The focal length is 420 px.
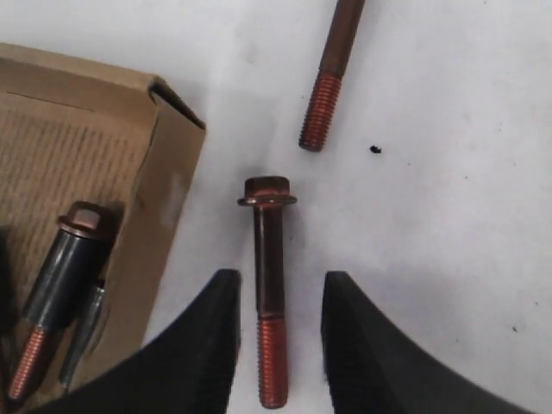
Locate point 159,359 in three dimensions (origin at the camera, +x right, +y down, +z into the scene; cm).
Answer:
(-2.0, 2.9, 7.3)

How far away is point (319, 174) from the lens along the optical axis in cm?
15.4

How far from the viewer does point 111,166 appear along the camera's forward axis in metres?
0.174

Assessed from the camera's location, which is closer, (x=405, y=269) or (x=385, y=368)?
(x=385, y=368)

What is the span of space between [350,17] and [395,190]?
0.207 ft

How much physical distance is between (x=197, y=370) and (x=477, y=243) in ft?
0.337

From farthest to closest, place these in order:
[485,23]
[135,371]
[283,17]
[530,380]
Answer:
[283,17] > [485,23] > [530,380] > [135,371]

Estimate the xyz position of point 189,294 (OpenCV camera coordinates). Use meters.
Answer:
(-0.032, 0.039, 0.157)

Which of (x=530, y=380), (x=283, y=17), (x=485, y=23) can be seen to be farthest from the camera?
(x=283, y=17)

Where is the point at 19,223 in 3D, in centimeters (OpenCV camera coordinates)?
(-10.7, 1.5, 17.9)

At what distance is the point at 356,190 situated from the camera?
14.9 centimetres

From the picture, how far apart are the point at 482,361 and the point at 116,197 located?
14.1 centimetres

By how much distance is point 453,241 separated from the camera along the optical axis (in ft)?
0.454

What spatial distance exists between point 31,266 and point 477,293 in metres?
0.166

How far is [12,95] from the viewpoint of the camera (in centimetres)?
19.2

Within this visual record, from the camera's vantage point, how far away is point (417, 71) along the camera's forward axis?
15.2 cm

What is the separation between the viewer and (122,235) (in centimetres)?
12.7

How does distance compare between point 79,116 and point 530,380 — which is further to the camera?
point 79,116

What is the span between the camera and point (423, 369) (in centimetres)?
7.2

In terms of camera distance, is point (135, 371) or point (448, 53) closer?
point (135, 371)

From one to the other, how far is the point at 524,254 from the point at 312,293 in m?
0.067

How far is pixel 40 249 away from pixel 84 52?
0.087m

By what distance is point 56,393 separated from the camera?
16.0 centimetres
